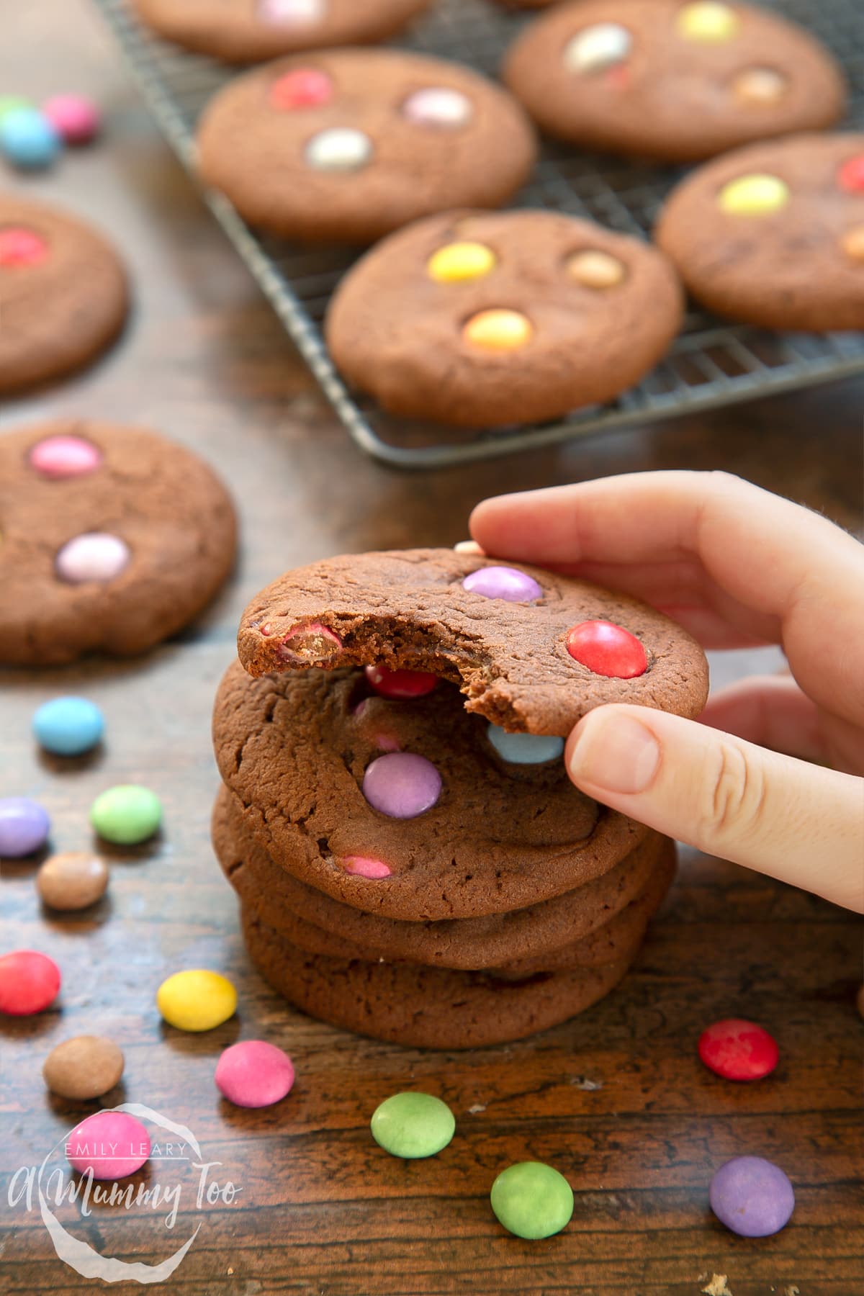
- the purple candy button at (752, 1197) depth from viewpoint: 13.0 inches
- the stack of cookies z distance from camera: 13.4 inches
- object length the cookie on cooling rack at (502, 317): 3.4 inches
